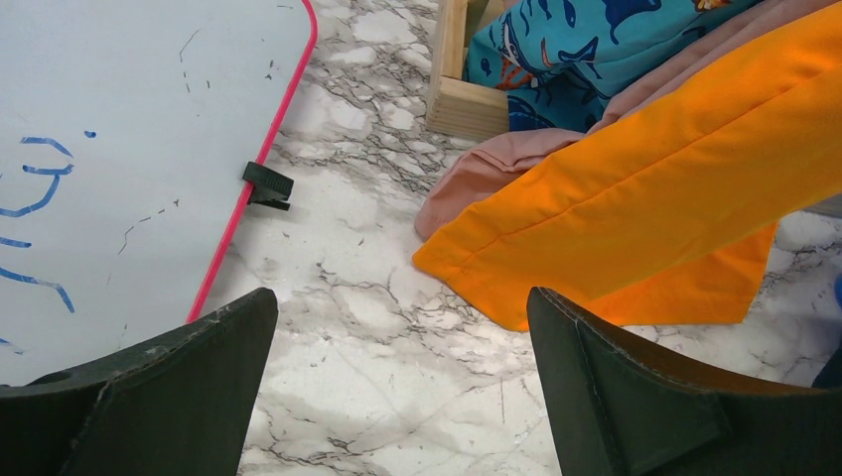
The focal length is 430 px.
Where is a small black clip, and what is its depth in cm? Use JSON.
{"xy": [273, 183], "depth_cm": 27.8}
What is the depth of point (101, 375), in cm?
7.4
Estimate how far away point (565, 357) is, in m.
0.113
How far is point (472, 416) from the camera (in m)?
0.307
